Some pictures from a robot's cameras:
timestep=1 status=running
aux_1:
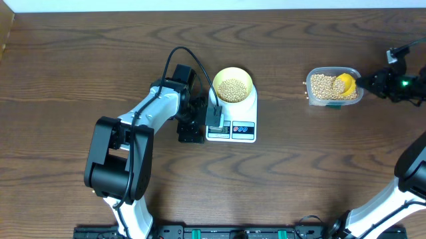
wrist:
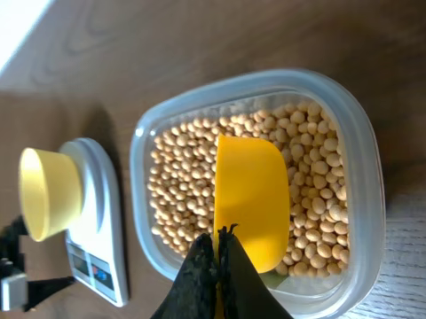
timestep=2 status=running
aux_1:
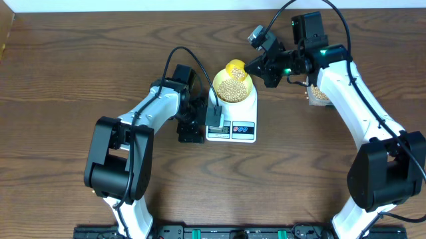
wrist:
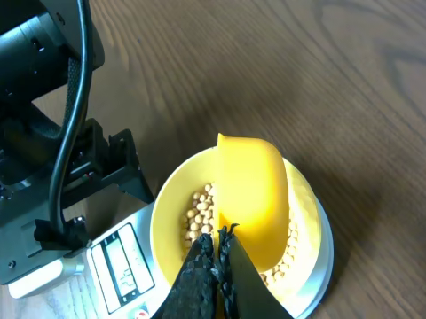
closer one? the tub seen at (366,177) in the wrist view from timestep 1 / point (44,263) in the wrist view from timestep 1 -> tub seen at (366,177) in the wrist view from timestep 1
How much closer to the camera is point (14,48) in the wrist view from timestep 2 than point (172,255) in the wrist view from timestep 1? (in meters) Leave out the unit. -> 0.048
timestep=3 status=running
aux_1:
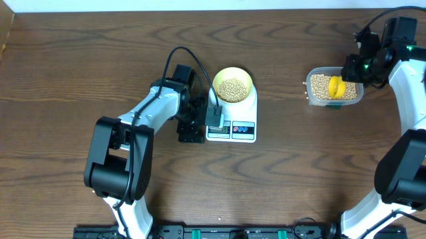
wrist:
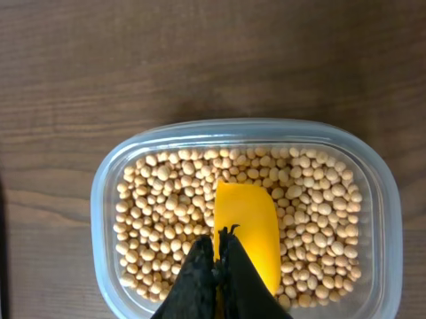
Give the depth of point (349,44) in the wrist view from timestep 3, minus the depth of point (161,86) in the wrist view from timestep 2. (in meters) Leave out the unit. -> -0.176
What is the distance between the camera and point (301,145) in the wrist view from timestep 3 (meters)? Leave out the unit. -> 0.163
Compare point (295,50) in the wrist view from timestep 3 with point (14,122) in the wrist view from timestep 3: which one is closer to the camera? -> point (295,50) in the wrist view from timestep 3
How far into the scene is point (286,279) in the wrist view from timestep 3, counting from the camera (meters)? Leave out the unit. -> 0.167
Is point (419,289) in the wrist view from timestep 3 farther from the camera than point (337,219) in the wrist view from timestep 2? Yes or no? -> No
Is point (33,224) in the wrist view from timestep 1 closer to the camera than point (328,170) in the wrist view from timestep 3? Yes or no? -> No
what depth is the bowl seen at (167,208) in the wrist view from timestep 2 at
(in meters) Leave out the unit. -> 0.226
